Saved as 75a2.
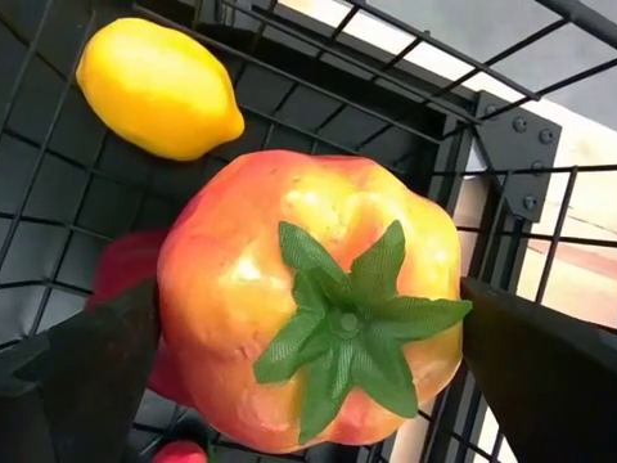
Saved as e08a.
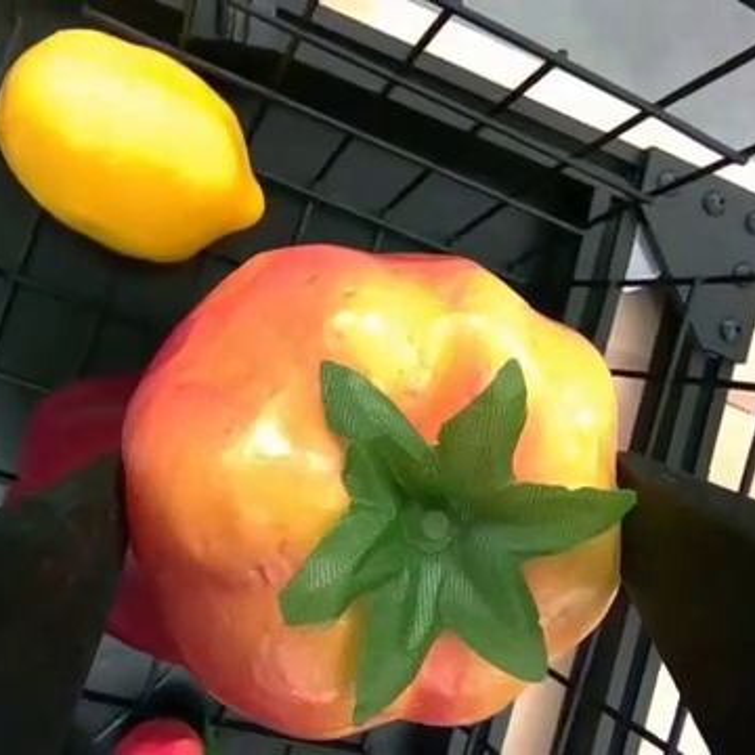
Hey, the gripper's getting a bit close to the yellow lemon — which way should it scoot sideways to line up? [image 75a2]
left
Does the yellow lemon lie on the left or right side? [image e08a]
left
